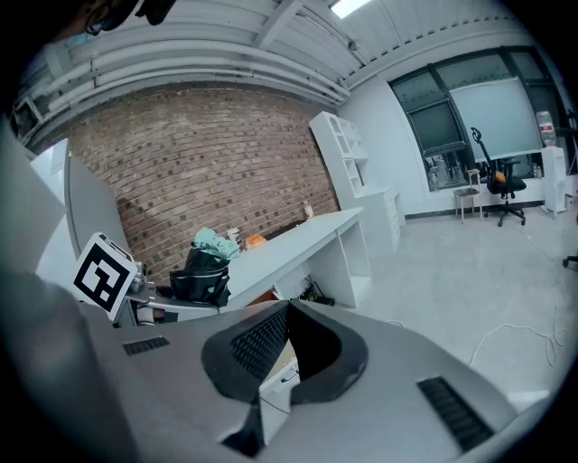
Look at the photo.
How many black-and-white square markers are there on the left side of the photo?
There is one black-and-white square marker.

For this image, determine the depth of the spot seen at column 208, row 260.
around 17 centimeters

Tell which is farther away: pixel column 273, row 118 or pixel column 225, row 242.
pixel column 273, row 118

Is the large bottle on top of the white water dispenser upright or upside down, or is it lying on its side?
Not lying on its side

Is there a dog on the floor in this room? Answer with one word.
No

